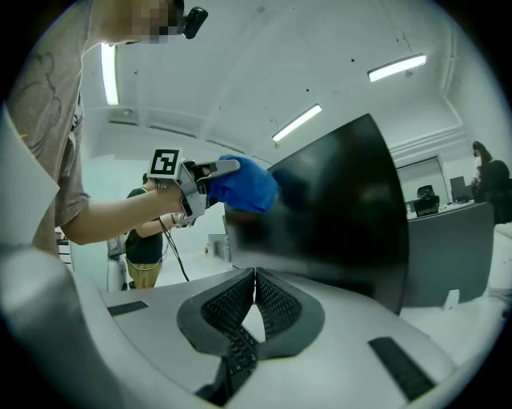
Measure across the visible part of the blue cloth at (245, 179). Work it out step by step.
Physical size ≈ 12.1 cm
Opposite edges: (235, 208), (253, 161)
Apparent size = sqrt((253 - 235)^2 + (208 - 161)^2) = 50 px
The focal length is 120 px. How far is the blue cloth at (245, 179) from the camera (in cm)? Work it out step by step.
Distance from the camera = focal length * physical size / apparent size = 120 * 12.1 / 50 = 29.0 cm
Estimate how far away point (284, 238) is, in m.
0.296
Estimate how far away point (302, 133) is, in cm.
285.5
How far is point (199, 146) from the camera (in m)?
2.649
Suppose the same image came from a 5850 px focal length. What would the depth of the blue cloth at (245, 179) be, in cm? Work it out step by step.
Distance from the camera = focal length * physical size / apparent size = 5850 * 12.1 / 50 = 1415.7 cm
